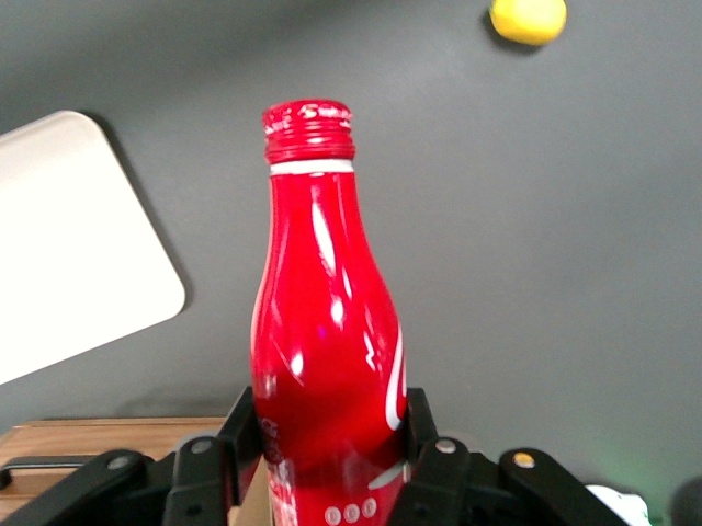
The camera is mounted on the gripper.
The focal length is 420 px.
Depth to point (536, 171), please. (in m) No need to be exact. Answer in JSON. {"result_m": 0.52}
What's the range from the camera to the bottle at (327, 328) (m)? No need to be exact. Answer in JSON. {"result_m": 0.12}
Estimate depth: point (426, 255). (in m) No need to be exact. Answer in JSON. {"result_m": 0.54}
How far off is point (212, 140) from whoever took this picture (m)? No need to be exact. Answer in JSON. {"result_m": 0.49}
